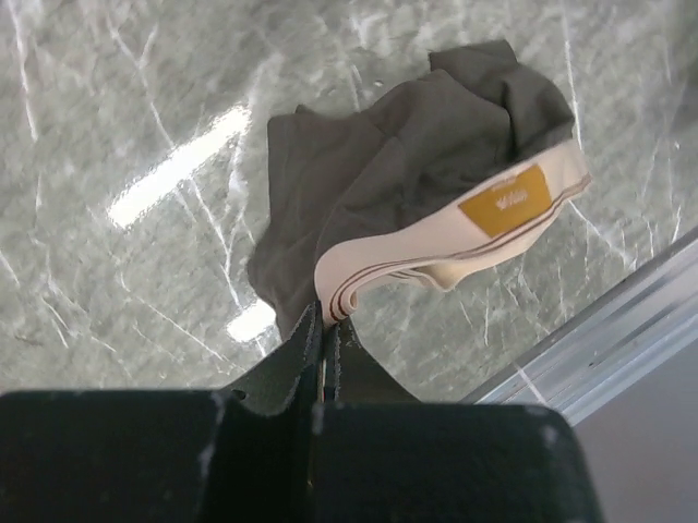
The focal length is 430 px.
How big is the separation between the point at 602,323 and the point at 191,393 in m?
0.417

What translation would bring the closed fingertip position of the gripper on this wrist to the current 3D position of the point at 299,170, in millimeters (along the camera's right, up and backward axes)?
(-26, 80, -137)

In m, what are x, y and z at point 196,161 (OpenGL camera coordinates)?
(-0.104, 0.071, -0.293)

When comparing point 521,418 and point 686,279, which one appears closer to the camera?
point 521,418

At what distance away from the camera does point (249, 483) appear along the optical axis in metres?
0.048

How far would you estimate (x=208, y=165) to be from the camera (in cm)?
29.5

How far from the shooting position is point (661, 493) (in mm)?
438

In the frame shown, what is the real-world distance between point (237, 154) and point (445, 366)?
241 mm

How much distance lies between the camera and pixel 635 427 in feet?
1.350

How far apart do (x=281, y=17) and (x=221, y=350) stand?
242 millimetres

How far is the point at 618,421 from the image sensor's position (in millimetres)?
407

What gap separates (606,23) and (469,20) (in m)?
0.103

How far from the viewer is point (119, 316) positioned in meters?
0.317

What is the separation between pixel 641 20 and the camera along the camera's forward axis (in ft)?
0.999

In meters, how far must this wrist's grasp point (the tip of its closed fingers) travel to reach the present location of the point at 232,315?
0.198

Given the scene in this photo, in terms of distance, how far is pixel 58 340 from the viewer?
316 millimetres

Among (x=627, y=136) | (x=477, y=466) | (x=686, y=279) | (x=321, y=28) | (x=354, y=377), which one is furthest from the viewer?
(x=686, y=279)

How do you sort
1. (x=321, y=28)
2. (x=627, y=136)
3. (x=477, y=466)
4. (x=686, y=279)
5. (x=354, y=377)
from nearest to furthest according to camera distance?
(x=477, y=466), (x=354, y=377), (x=321, y=28), (x=627, y=136), (x=686, y=279)

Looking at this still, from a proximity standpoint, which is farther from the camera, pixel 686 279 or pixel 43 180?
pixel 686 279

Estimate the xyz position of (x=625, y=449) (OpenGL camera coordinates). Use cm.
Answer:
(27.6, -18.4, -41.8)

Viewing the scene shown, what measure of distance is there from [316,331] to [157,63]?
0.801 ft

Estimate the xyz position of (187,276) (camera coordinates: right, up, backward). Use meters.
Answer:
(-0.119, -0.009, -0.315)

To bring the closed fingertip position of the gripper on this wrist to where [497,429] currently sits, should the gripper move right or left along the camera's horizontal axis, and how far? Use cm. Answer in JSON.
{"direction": "right", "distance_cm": 1.7}

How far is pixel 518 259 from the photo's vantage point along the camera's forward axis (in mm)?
346

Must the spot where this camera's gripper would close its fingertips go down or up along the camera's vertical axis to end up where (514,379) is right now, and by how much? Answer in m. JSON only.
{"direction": "down", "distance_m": 0.085}

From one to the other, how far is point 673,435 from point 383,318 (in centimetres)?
33.0

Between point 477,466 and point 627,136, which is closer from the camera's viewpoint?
point 477,466
